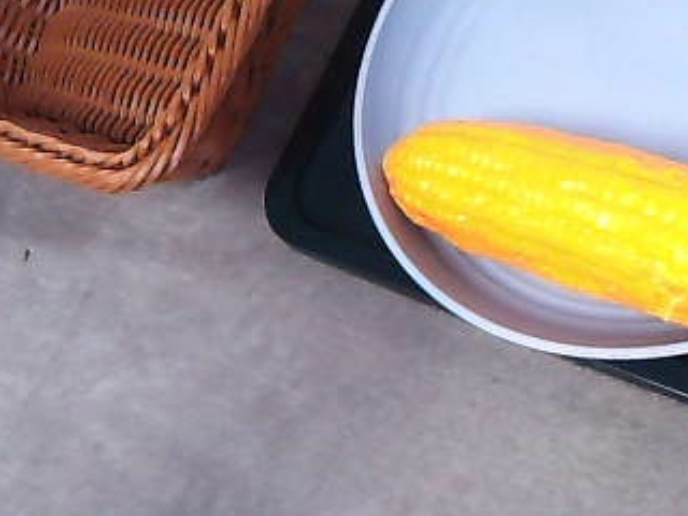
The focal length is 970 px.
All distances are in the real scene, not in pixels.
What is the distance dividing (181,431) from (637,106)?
7.86 inches

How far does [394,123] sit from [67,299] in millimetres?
162

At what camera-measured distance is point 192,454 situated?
0.356 meters

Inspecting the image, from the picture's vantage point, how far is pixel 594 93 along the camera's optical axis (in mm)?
339

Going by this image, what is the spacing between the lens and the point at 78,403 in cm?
38.8

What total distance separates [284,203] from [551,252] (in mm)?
119

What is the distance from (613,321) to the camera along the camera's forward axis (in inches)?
11.76

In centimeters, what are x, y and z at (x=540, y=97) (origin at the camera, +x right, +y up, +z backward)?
(6.9, 5.6, -34.7)

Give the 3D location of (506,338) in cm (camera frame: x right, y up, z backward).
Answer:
(5.0, -2.5, -29.7)

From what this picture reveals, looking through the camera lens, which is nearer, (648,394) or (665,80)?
(648,394)

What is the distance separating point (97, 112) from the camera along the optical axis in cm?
43.1

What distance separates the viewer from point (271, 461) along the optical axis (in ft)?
1.120

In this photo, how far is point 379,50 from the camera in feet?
1.159

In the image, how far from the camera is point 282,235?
366 mm

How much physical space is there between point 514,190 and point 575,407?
0.072 meters

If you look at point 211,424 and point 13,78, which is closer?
point 211,424

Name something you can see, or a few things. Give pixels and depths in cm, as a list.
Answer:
- corn (588,220): 28.1 cm

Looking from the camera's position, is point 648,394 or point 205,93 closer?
point 648,394
